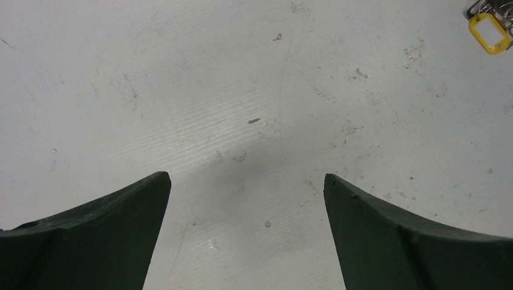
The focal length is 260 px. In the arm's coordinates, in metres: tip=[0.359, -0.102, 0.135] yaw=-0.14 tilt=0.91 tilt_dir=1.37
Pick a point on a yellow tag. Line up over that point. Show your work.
Yellow tag: pixel (489, 32)
Where the gripper would land: (241, 167)
Error right in the picture ≈ 0.274 m
Error up in the picture ≈ 0.152 m
Picture right, in the arm's axes = (cos(yaw), sin(yaw)) = (cos(-0.14), sin(-0.14)) = (0.990, -0.140)
Picture up, in the arm's axes = (-sin(yaw), cos(yaw)) = (0.140, 0.990)
Move = error right · picture right + error up · picture up = 0.274 · (0.990, -0.140) + 0.152 · (0.140, 0.990) = (0.293, 0.112) m
Target = tip + move = (0.359, -0.102) + (0.293, 0.112) = (0.652, 0.010) m
Length of the move = √(0.293² + 0.112²) = 0.314 m
Lined up before moving (within 0.02 m)? 0.314 ≥ 0.02, so no
